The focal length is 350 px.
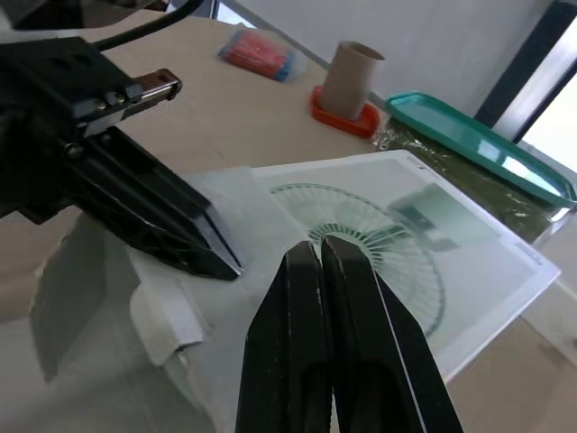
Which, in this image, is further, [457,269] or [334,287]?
[457,269]

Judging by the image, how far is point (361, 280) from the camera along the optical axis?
0.072m

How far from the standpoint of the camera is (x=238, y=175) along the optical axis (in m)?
0.196

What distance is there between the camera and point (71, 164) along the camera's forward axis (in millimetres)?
117

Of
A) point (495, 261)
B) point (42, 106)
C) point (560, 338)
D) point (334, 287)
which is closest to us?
point (334, 287)

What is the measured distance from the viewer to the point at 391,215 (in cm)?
21.5

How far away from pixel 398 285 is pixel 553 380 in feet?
0.668

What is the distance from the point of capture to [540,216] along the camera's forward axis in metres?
0.353

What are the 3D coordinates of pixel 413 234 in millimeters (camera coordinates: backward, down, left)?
(-205, 9, -72)

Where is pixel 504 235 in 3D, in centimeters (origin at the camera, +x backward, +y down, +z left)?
(-23.5, 1.1, -14.4)

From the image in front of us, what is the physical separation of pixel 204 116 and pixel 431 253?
304mm

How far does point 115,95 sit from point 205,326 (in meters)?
0.086

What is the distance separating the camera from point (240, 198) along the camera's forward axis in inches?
7.15

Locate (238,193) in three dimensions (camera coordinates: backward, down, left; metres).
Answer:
(-0.184, -0.014, 0.026)

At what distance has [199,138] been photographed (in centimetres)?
36.9

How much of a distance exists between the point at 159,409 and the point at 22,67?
154mm

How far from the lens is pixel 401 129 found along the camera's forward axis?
1.359 feet

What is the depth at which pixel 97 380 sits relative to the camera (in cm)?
17.2

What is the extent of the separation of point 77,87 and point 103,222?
45 mm

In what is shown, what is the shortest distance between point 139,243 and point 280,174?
106 mm

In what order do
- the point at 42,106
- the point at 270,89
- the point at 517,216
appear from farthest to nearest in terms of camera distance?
1. the point at 270,89
2. the point at 517,216
3. the point at 42,106

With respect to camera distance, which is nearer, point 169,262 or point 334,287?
point 334,287

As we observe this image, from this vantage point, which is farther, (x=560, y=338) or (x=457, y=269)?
(x=560, y=338)
